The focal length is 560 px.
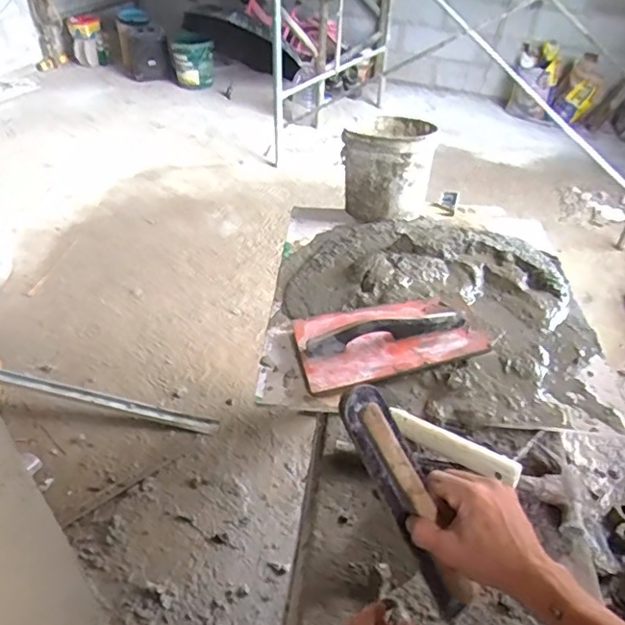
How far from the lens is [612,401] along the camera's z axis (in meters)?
0.85

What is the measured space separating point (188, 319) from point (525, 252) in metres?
1.45

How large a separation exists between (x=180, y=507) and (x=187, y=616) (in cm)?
30.3

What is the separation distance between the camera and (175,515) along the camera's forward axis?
1582 millimetres

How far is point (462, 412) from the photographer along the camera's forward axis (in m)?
0.83

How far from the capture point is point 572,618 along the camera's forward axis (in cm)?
41.3

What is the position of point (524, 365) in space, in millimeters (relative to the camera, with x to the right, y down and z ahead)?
(344, 87, 902)

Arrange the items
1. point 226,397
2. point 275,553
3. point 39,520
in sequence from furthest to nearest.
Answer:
point 226,397 → point 275,553 → point 39,520

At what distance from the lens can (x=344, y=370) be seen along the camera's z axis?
85.2 centimetres

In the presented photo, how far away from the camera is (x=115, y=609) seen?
1368 millimetres

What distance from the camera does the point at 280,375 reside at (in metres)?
0.87

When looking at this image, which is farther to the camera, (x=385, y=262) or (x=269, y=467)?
(x=269, y=467)

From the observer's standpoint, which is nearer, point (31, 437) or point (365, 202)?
point (365, 202)

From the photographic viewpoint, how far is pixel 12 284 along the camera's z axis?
7.804ft

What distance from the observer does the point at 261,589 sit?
1.44 m

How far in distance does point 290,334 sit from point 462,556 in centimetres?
53.6

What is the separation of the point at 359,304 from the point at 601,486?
1.20m

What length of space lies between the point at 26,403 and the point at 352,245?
1.31 metres

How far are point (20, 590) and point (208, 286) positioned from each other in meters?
1.99

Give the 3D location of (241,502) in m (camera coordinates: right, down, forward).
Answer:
(-0.206, 0.553, 1.618)

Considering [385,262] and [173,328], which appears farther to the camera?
[173,328]

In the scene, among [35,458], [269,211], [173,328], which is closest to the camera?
[35,458]

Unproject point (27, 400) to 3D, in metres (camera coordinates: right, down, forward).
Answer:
(-0.932, 0.287, 1.812)
